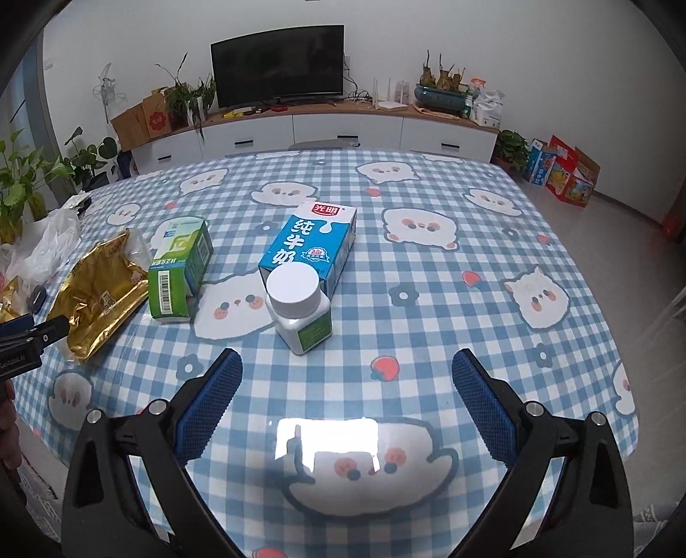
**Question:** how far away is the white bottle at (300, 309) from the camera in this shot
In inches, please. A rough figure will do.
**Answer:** Around 7 inches.

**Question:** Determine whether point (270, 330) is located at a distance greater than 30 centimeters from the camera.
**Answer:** nope

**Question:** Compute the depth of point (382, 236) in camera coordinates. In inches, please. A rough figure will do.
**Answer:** Roughly 12 inches.

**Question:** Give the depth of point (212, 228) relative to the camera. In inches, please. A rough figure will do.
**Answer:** Its depth is about 13 inches.

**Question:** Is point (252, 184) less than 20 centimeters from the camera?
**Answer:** nope

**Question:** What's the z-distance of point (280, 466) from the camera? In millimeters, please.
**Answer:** Roughly 154 millimeters from the viewpoint.

